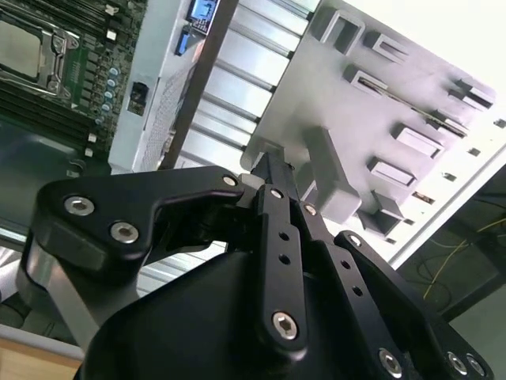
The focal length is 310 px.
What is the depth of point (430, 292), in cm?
168.0
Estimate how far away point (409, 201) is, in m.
0.417
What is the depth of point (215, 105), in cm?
35.7
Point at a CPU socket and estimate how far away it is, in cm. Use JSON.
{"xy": [35, 45], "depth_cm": 30.6}
